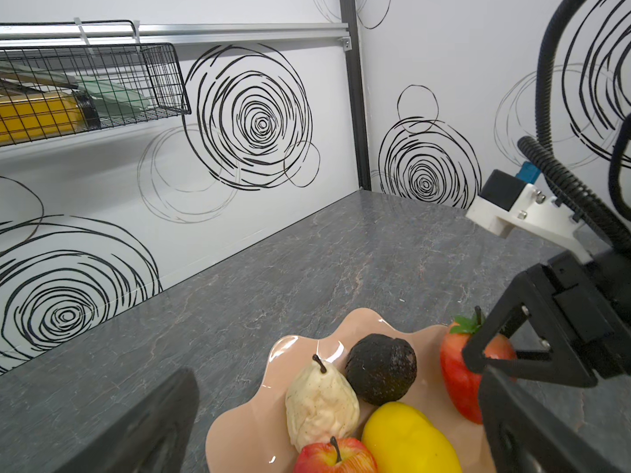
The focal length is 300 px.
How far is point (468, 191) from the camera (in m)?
0.742
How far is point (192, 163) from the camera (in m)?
0.623
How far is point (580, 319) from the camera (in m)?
0.172
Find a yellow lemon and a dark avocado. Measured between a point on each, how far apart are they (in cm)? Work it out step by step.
Yellow lemon: pixel (408, 446), depth ≈ 21.7 cm
Dark avocado: pixel (382, 358), depth ≈ 26.5 cm
Gap across the image ≈ 4.1 cm
Depth gap = 26.5 − 21.7 = 4.8 cm
Straight-line distance = √(gap across the image² + depth gap²) = √(4.1² + 4.8²) = 6.3 cm
